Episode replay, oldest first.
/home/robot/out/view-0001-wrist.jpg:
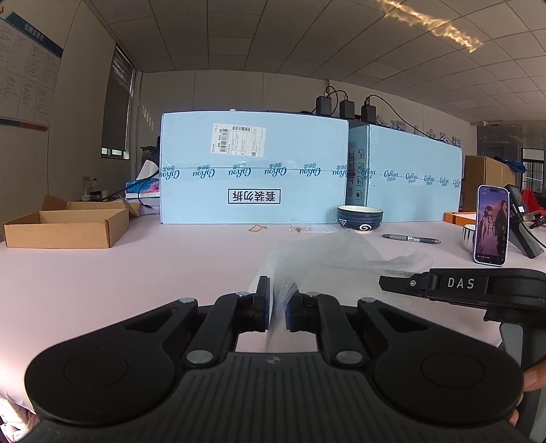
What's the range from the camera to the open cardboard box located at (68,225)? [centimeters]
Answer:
About 35.0 centimeters.
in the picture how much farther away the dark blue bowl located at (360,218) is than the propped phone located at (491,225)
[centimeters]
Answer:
About 20.6 centimeters.
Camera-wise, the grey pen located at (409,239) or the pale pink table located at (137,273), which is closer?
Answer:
The pale pink table.
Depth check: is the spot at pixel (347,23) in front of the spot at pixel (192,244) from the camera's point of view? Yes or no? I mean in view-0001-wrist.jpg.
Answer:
No.
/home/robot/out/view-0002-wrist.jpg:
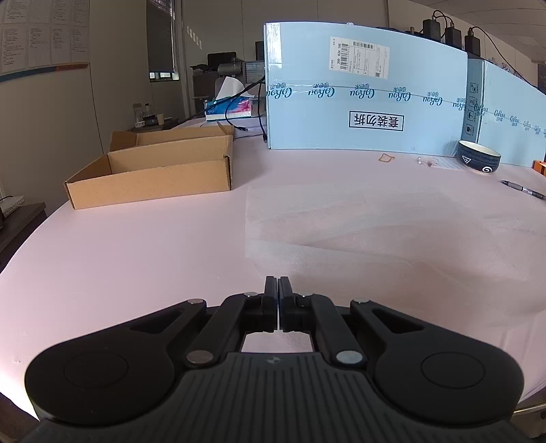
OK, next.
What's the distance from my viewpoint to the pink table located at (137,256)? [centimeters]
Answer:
About 23.1 centimeters.
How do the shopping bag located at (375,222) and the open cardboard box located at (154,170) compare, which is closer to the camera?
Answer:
The shopping bag.
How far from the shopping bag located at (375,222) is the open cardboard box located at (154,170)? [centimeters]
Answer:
About 29.1 centimeters.
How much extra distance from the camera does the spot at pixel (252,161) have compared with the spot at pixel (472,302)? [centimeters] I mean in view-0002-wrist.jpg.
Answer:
About 31.4 centimeters.
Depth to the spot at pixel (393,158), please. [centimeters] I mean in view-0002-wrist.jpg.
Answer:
About 48.0 centimeters.
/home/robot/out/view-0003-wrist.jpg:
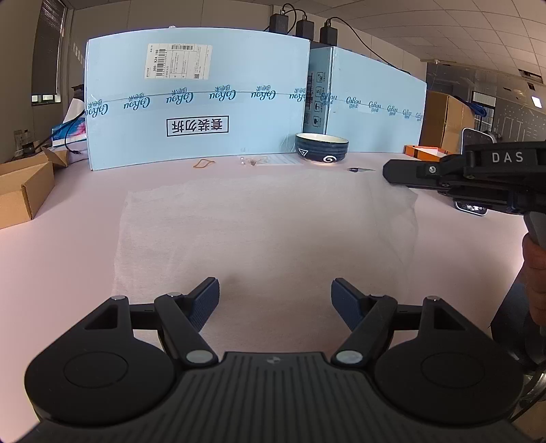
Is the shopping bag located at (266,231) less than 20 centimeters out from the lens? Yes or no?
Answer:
No.
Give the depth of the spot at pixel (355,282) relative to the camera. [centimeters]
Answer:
About 19.3 centimeters.
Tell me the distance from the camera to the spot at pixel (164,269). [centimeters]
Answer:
About 19.1 centimeters.
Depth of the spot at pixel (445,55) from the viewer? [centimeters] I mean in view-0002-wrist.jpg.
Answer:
About 38.4 centimeters.
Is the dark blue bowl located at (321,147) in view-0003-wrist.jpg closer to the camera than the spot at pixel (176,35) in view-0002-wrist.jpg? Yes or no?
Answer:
Yes.
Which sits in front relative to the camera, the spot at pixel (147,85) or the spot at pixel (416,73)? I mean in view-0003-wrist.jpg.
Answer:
The spot at pixel (147,85).
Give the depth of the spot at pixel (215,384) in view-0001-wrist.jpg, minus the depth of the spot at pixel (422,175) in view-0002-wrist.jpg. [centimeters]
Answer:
-35.5 centimeters.
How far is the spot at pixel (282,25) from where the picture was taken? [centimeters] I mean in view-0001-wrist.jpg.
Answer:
About 242.6 centimeters.
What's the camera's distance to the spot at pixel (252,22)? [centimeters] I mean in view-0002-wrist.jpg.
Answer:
About 312.9 centimeters.
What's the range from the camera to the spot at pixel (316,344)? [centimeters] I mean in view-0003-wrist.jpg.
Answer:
About 14.0 centimeters.
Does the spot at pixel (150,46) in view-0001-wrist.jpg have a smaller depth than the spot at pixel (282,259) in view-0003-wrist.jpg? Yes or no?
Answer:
No.
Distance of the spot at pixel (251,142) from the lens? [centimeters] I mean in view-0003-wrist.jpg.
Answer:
About 54.0 centimeters.
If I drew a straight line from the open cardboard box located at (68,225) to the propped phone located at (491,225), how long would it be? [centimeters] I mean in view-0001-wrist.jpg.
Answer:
About 77.2 centimeters.
